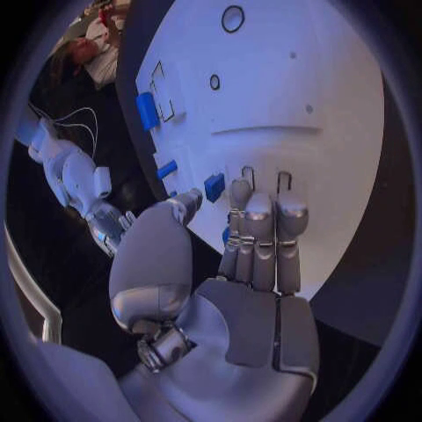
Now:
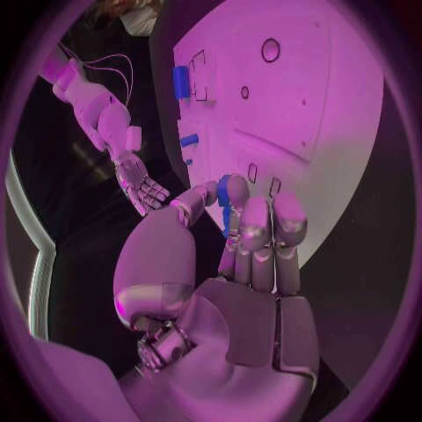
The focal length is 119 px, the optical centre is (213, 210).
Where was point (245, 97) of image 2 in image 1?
[216, 88]
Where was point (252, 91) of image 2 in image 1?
[223, 77]
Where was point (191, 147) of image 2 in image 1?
[170, 177]
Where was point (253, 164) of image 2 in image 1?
[247, 167]
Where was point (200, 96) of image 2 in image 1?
[167, 114]
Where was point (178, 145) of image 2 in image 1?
[161, 183]
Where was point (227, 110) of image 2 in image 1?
[199, 115]
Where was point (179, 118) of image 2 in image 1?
[155, 151]
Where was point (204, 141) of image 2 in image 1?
[183, 164]
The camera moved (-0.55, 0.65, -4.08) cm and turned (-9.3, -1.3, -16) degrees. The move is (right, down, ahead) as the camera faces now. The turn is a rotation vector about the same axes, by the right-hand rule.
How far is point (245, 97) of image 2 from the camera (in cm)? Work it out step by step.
In image 1: (216, 88)
Lens distortion: too large to triangulate
Depth by eye: about 11.4 cm
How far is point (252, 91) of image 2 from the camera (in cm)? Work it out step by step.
In image 1: (223, 77)
Lens distortion: too large to triangulate
Depth by eye: about 10.3 cm
